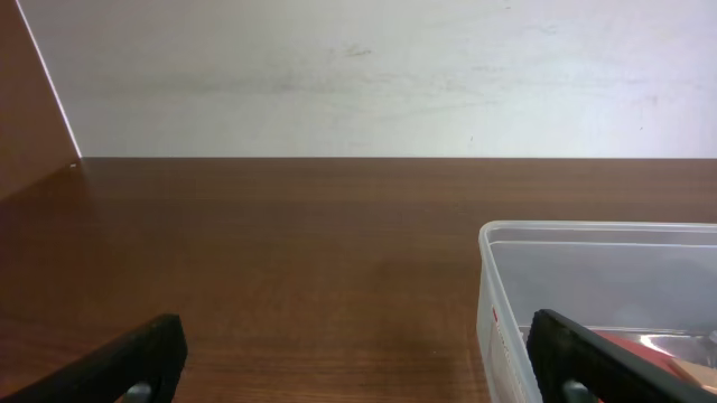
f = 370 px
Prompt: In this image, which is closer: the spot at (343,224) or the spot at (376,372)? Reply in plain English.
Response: Should be the spot at (376,372).

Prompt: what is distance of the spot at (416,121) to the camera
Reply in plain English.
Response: 0.603 meters, roughly.

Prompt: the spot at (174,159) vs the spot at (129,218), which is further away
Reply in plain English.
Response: Probably the spot at (174,159).

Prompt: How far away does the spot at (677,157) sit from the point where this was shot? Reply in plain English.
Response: Somewhere near 0.603 meters.

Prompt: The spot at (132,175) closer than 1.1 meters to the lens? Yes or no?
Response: yes

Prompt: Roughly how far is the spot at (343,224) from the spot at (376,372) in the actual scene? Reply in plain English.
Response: Just about 0.209 meters.

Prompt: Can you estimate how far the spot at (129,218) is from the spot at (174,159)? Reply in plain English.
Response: Just about 0.204 meters.

